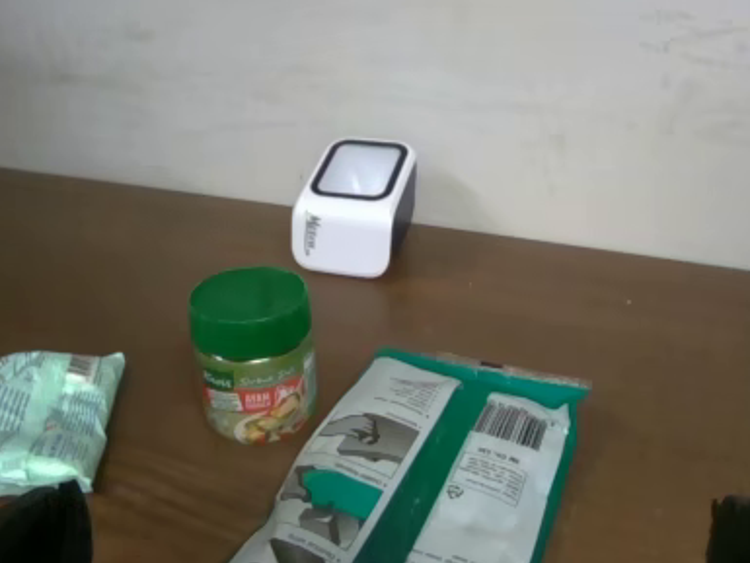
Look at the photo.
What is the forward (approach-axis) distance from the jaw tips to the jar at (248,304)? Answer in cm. about 23.4 centimeters
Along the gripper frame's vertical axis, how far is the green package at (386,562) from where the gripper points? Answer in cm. down by 14.9 centimeters
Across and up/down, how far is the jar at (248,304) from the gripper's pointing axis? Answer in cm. left by 7.4 centimeters / down by 7.4 centimeters
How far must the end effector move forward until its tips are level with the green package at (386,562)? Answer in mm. about 131 millimeters
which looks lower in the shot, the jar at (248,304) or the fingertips the fingertips
